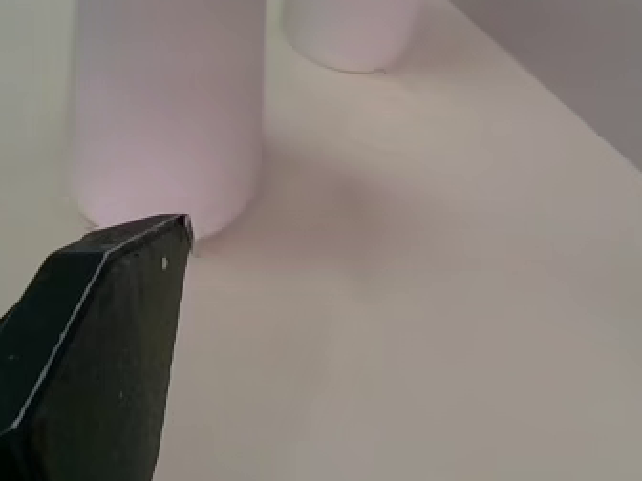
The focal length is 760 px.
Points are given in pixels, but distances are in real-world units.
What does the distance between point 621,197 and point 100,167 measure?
26.5cm

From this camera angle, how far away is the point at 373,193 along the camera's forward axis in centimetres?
35.2

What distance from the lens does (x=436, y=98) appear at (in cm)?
41.0

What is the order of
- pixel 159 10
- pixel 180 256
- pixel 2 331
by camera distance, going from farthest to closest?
1. pixel 159 10
2. pixel 180 256
3. pixel 2 331

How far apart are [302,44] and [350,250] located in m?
0.135

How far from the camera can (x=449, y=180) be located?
0.370 m

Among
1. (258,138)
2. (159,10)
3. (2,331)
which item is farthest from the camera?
(258,138)

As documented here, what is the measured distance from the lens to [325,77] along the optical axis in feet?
1.323

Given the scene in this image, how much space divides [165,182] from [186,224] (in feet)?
0.569

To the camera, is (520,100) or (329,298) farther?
(520,100)

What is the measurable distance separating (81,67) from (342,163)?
0.451ft

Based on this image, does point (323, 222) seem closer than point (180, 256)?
No

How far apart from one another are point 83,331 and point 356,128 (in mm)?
321

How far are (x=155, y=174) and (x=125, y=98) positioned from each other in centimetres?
3.1

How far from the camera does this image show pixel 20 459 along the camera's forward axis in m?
0.061

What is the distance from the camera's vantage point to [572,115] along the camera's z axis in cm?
42.9

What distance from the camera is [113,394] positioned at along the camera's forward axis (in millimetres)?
76

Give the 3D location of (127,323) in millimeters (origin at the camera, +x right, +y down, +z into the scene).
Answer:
(-20, 8, 80)

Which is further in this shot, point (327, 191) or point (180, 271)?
point (327, 191)

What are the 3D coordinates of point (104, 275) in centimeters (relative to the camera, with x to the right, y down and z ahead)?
(-2.1, 0.3, 7.5)

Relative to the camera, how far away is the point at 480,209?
1.186ft

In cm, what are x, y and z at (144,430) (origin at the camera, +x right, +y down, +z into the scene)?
(-1.9, 2.1, 8.7)

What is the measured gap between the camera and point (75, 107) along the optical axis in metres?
0.280
